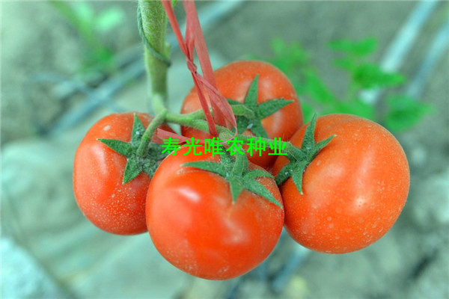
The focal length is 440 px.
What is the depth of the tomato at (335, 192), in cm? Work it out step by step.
Opposite edges: (339, 113), (339, 254)
Actual span ~ 7.9 cm
Span in pixels = 254 - 113 = 141 px
Depth = focal length * actual span / span in pixels = 440 * 7.9 / 141 = 24.7 cm
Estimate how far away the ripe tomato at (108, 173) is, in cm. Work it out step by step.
Opposite edges: (112, 113), (112, 233)
Actual span ~ 7.6 cm
Span in pixels = 233 - 113 = 120 px
Depth = focal length * actual span / span in pixels = 440 * 7.6 / 120 = 27.9 cm
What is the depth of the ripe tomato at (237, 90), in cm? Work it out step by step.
Opposite edges: (191, 88), (297, 131)
Actual span ~ 7.3 cm
Span in pixels = sqrt((297 - 191)**2 + (131 - 88)**2) = 114 px
Depth = focal length * actual span / span in pixels = 440 * 7.3 / 114 = 28.2 cm
